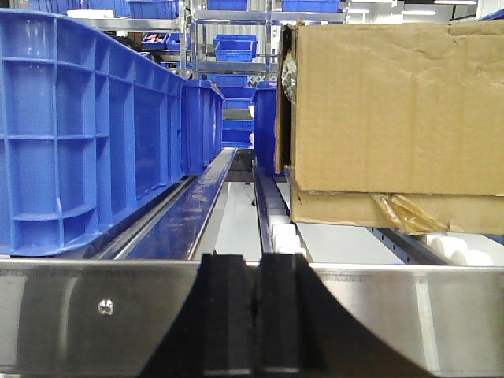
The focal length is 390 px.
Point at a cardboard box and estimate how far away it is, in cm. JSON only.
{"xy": [394, 118], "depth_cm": 36.7}
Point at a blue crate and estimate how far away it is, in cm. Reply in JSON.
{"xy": [79, 134], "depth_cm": 29.0}
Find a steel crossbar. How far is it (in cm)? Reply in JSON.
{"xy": [95, 316], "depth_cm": 22.9}
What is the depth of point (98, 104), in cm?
31.2
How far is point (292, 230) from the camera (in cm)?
35.5
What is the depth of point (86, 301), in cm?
23.3
